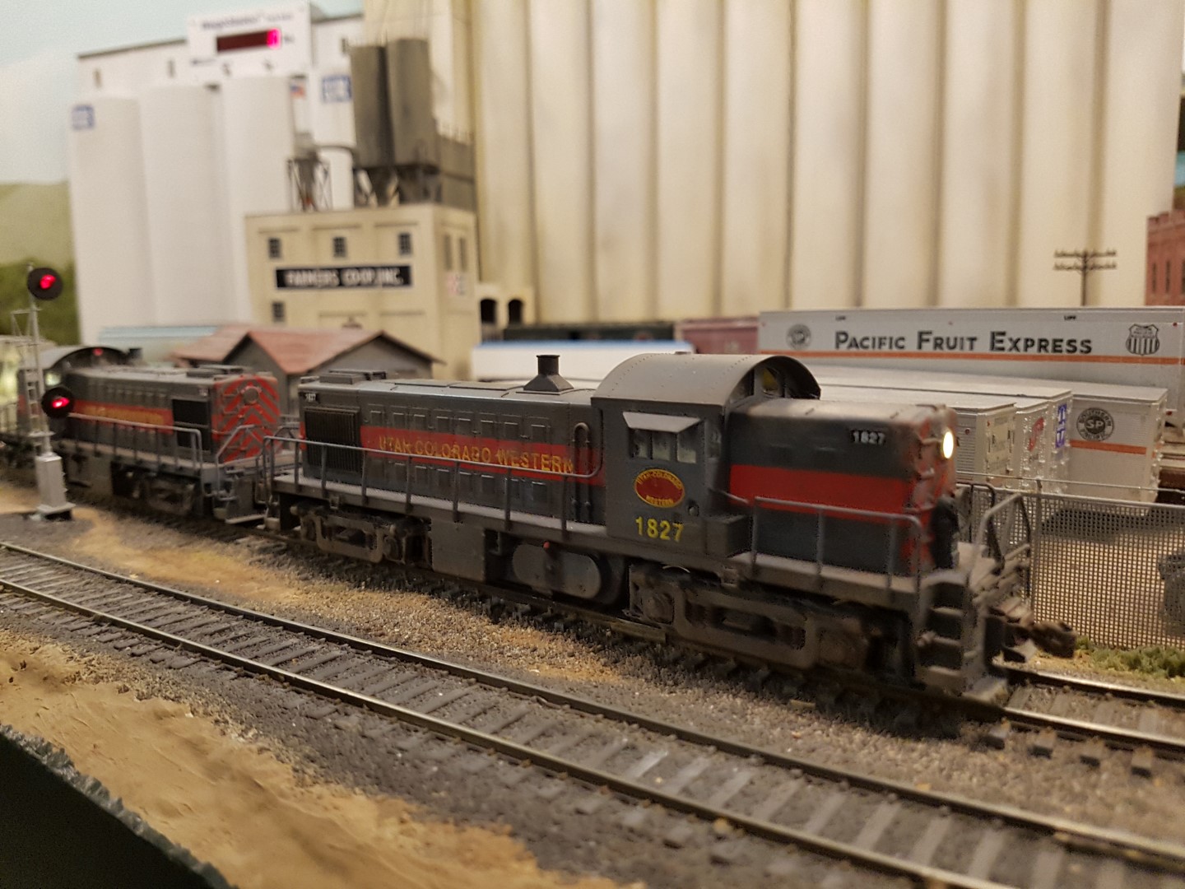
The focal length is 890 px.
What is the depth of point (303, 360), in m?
0.460
